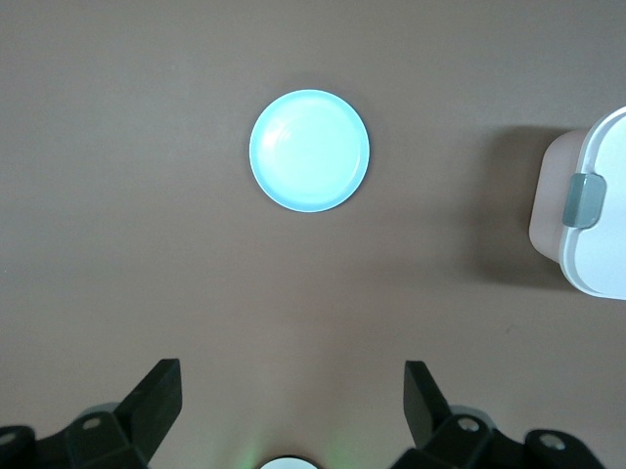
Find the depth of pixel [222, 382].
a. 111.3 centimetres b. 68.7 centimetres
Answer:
b
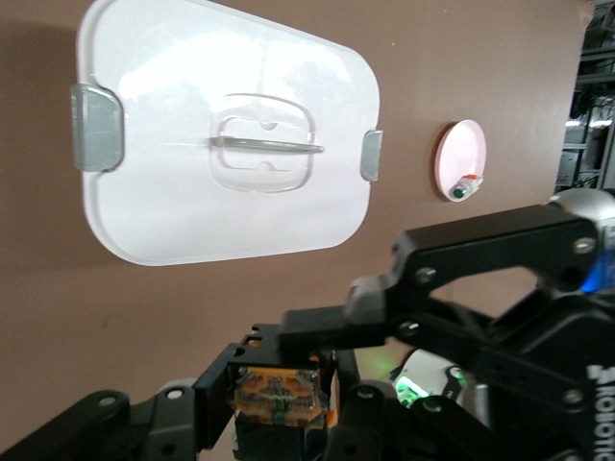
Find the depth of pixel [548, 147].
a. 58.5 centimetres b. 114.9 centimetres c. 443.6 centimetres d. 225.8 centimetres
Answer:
b
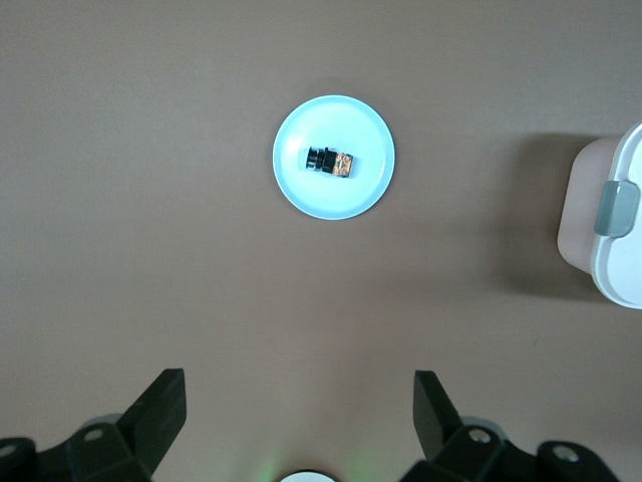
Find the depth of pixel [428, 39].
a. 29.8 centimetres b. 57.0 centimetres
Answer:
b
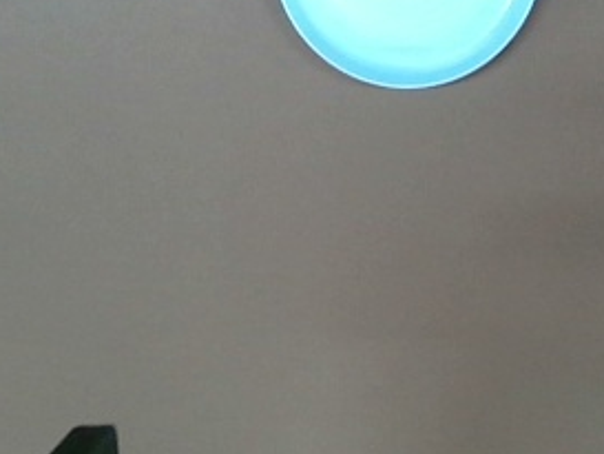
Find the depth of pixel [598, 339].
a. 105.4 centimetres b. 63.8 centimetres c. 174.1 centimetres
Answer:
b
